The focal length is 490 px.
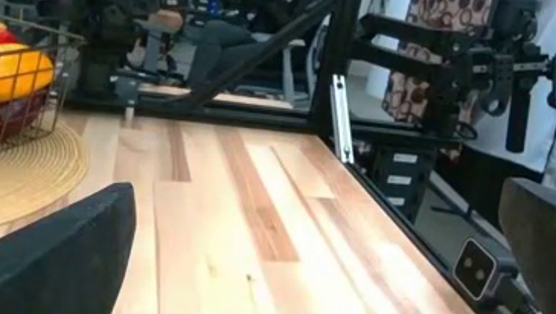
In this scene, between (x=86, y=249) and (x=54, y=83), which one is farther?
(x=54, y=83)

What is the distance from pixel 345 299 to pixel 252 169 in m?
0.257

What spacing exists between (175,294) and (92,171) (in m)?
0.223

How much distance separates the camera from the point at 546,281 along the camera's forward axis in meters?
0.094

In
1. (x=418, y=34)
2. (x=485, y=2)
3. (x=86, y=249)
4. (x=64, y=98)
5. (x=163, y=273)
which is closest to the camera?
(x=86, y=249)

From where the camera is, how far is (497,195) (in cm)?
262.2

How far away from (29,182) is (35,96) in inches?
4.64

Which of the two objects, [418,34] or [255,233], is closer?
[255,233]

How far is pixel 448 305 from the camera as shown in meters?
0.453

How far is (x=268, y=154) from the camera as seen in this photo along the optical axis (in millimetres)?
713

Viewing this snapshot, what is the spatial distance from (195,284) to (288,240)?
0.408ft

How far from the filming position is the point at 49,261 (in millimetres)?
75

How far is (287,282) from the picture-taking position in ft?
1.422

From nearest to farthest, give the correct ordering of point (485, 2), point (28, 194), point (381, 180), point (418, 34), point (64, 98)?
point (28, 194) < point (64, 98) < point (381, 180) < point (418, 34) < point (485, 2)

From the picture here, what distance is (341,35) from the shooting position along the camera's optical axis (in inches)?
30.85

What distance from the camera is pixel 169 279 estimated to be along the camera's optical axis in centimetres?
40.4

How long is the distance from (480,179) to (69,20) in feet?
8.494

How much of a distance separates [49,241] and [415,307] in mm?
412

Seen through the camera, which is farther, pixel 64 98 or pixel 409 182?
pixel 409 182

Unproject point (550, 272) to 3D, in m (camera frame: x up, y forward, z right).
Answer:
(-0.021, 0.092, 0.050)

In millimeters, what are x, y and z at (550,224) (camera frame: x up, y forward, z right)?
(-12, 91, 50)

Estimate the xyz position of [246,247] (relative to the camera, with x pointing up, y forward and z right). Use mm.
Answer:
(-84, 471, -30)

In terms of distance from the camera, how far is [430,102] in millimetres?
917
